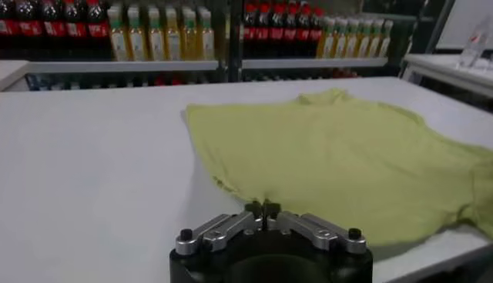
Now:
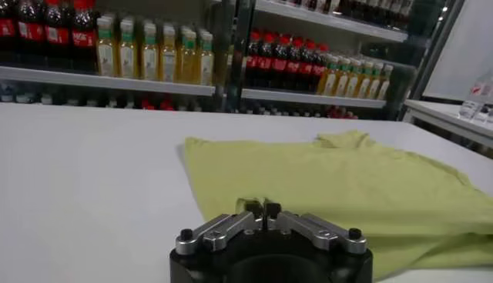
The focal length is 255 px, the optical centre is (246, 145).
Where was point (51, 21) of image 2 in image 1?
[70, 17]
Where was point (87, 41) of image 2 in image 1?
[101, 32]
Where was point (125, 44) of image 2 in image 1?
[134, 31]
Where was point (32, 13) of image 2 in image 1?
[54, 12]
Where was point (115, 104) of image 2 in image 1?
[132, 85]
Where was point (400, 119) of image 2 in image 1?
[401, 75]
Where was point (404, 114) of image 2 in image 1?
[404, 69]
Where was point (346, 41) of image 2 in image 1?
[346, 0]
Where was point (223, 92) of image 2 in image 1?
[225, 65]
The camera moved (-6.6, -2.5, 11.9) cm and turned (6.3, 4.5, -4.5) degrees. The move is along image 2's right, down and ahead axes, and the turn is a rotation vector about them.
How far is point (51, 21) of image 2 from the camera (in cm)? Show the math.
Same point in image 1: (70, 17)
Lens distortion: small
Corrected for the turn = (70, 17) rotated by (-6.3, -4.5, 4.5) degrees = (59, 30)
Parallax in y = 30 - 21 = 9 px, too small to triangulate
Depth ≈ 79.9 cm
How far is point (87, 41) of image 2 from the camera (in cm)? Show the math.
Same point in image 1: (101, 32)
Lens distortion: small
Corrected for the turn = (101, 32) rotated by (-6.3, -4.5, 4.5) degrees = (89, 48)
Parallax in y = 48 - 41 = 7 px, too small to triangulate
Depth ≈ 84.9 cm
